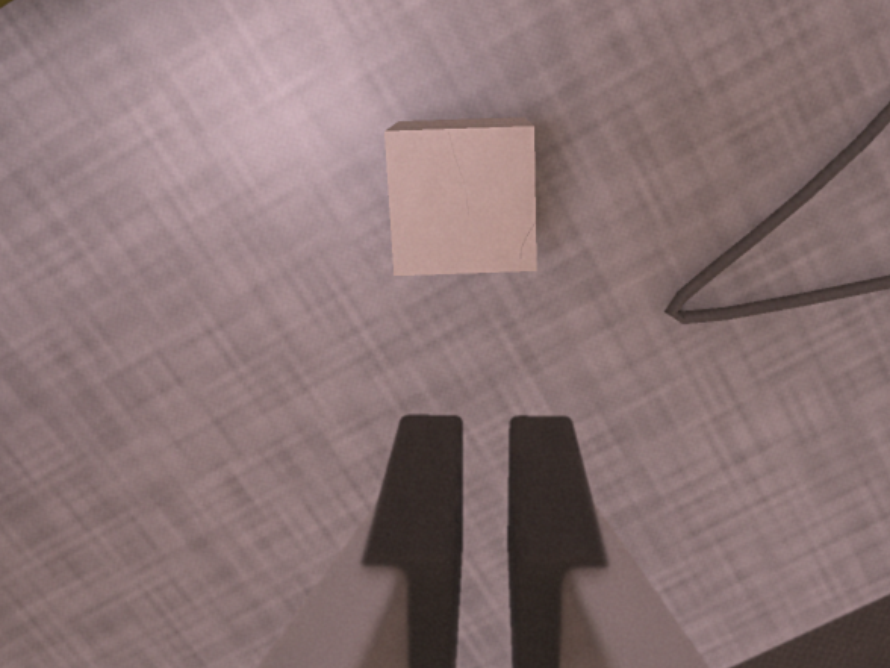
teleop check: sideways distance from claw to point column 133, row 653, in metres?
Probably 0.149 m to the left.
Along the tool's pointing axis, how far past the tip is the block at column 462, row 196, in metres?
The block at column 462, row 196 is 0.124 m ahead.
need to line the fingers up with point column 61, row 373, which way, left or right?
My answer: left.
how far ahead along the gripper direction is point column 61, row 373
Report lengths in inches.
6.6 in in the pointing direction.
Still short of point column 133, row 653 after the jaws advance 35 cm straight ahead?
No
